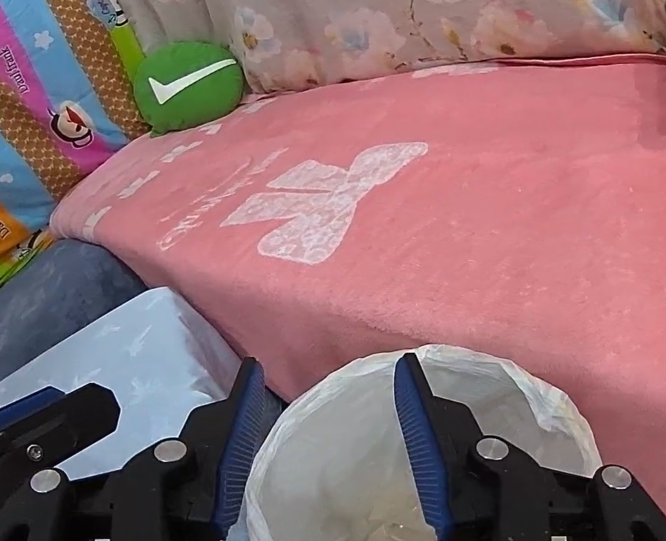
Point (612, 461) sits 258 mm from the camera.
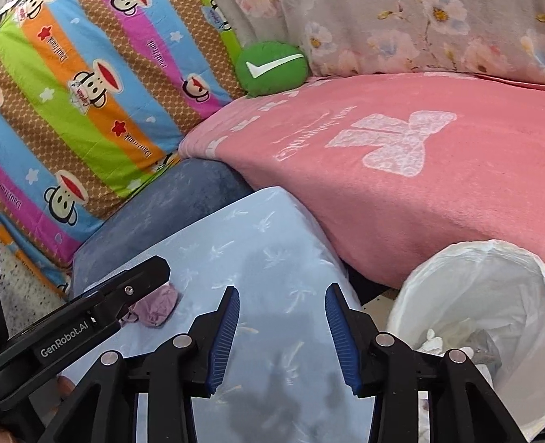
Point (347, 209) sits 425 mm from the camera.
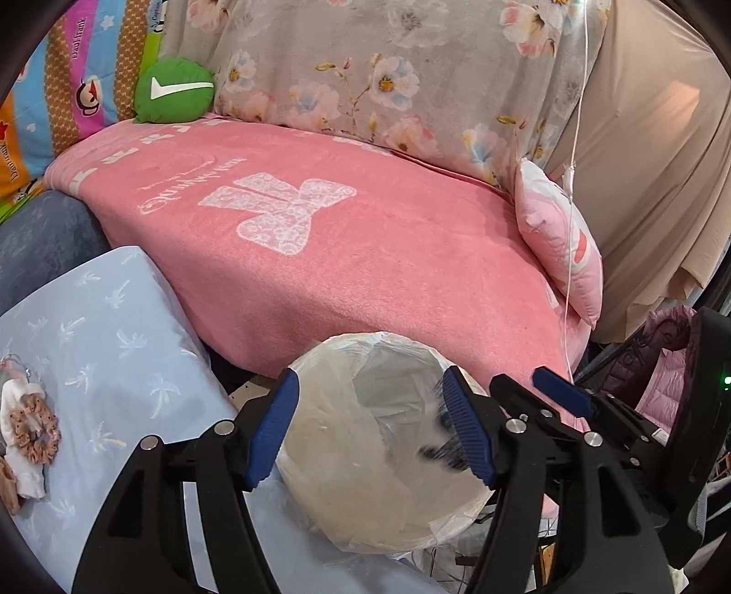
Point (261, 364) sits 425 mm from the camera.
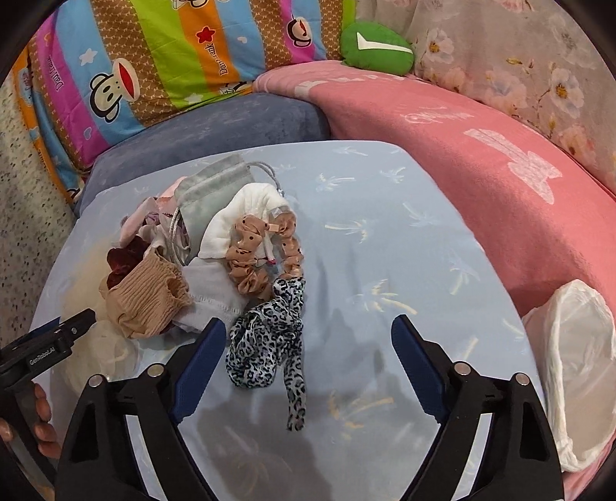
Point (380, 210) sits 258 mm from the camera.
